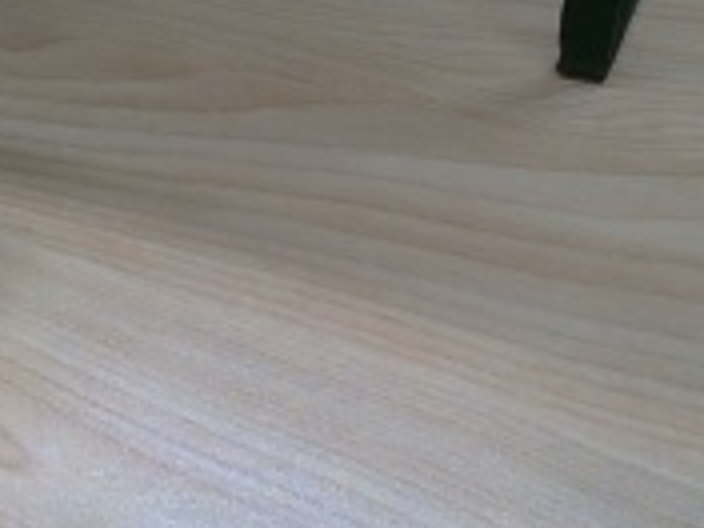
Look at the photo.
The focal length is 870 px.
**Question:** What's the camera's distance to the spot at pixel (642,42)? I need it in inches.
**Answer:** About 9.3 in.

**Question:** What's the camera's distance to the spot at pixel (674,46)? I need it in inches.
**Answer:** About 9.3 in.

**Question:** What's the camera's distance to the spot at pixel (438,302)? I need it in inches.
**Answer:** About 6.3 in.

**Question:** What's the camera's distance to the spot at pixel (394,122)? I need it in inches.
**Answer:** About 8.2 in.

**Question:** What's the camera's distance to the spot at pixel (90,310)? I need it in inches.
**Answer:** About 6.2 in.

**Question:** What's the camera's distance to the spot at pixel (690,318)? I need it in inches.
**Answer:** About 6.3 in.

